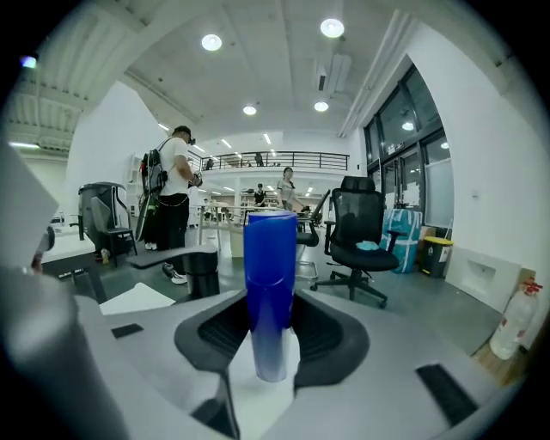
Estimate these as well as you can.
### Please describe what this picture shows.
The picture is a wide-angle view from a gripper with a blue cylindrical object between its dark fingers, in a bright indoor workspace with office chairs and several people in the background.

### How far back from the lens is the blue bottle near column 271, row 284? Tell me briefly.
Roughly 0.07 m.

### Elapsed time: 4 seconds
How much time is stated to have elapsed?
The stated elapsed time is 4 seconds.

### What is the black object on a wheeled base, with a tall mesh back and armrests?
Chair

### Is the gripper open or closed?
The gripper is open, with its two dark fingers apart.

